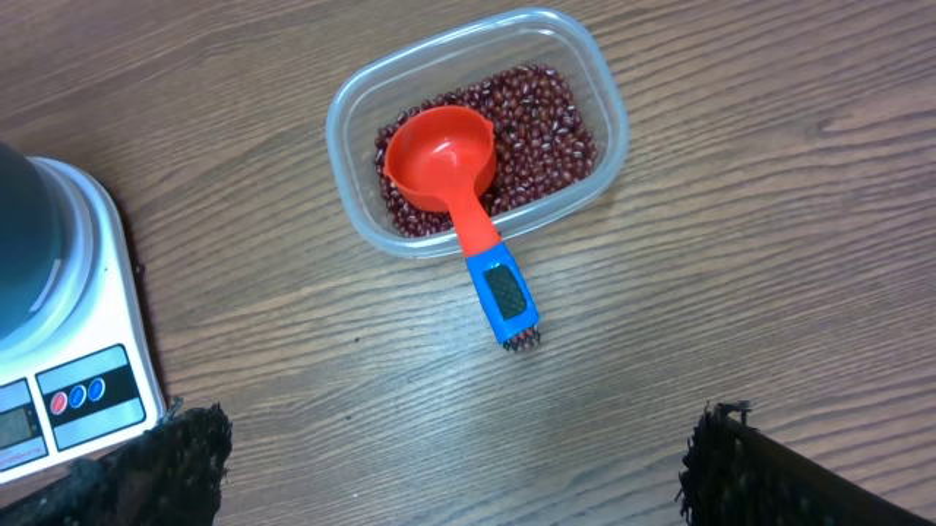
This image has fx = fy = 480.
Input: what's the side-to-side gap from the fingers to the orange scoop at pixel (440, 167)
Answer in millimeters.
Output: Left: 16 millimeters
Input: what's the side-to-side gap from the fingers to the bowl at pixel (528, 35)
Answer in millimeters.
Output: Right: 36 millimeters
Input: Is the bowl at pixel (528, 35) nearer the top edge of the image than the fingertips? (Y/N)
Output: Y
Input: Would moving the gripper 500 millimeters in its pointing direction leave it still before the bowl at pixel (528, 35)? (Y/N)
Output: N
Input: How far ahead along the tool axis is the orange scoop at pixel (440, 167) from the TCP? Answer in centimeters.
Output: About 22.5 centimeters
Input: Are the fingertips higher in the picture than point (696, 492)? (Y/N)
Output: Y
